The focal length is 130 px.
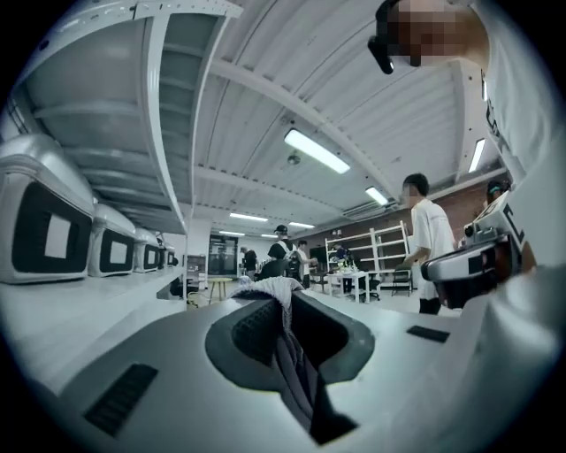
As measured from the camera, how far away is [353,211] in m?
4.318

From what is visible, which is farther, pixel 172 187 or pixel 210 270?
pixel 210 270

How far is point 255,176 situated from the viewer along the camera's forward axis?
2769 mm

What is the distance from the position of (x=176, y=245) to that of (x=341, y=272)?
5.270 metres

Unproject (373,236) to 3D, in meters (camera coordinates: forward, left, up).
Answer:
(3.848, -2.881, -0.389)

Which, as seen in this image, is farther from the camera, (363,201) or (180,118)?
(363,201)

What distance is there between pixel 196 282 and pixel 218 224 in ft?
7.462

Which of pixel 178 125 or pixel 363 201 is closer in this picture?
pixel 178 125

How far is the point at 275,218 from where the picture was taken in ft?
16.802

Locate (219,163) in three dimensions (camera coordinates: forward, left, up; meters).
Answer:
(2.288, 1.236, 1.179)

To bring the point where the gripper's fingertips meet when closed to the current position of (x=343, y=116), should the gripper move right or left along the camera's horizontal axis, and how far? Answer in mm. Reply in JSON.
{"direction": "right", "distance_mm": 785}

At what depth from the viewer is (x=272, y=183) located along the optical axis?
305.1cm

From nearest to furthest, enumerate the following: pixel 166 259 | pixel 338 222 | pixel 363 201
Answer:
pixel 166 259
pixel 363 201
pixel 338 222

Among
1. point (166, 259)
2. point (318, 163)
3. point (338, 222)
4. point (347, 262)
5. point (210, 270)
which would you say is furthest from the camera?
point (338, 222)

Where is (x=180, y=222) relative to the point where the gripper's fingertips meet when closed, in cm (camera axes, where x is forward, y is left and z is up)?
(80.3, 83.3, 7.1)

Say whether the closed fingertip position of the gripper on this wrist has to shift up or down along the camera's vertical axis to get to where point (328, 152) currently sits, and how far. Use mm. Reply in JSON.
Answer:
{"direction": "up", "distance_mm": 1050}

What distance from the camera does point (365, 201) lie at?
3848 millimetres

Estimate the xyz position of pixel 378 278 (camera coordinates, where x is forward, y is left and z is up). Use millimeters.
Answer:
(3436, -2892, -1643)

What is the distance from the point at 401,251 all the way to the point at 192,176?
512.3 cm

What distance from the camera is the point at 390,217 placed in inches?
151.66

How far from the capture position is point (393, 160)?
2071 mm

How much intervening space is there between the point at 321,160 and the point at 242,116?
125.6 cm

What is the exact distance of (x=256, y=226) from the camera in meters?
4.986

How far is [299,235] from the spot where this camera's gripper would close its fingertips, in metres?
5.455

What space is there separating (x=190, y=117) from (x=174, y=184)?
872 millimetres

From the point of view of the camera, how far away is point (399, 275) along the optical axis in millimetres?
3033

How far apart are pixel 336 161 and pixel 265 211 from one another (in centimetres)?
321.6
